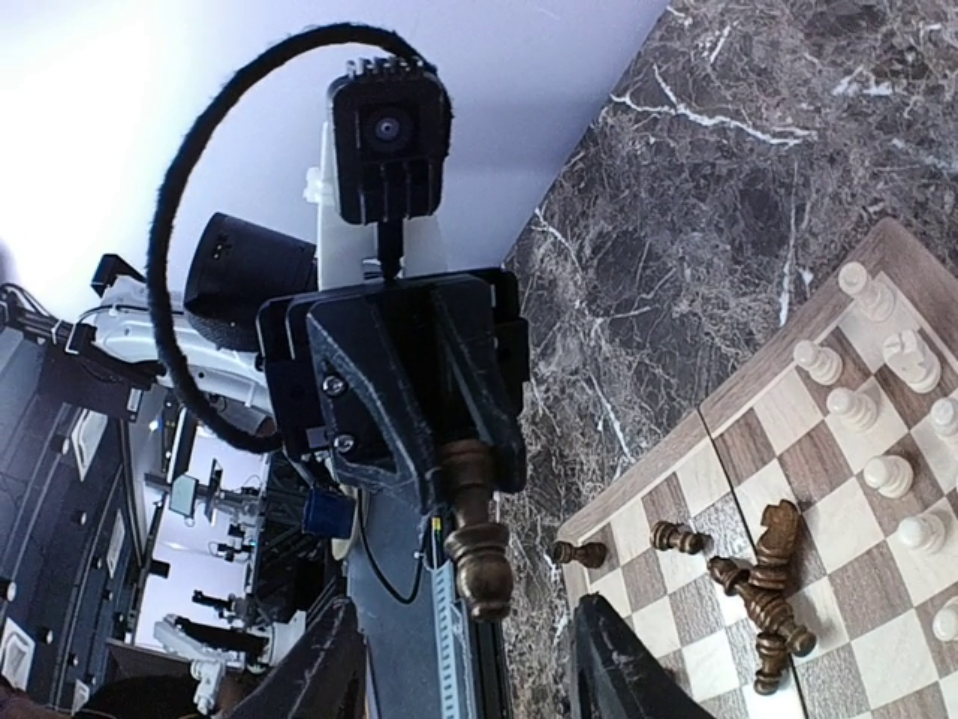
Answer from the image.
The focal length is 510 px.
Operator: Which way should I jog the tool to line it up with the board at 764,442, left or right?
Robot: Right
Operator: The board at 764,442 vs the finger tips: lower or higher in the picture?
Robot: Higher
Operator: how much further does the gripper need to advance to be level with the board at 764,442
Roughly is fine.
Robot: 5 in
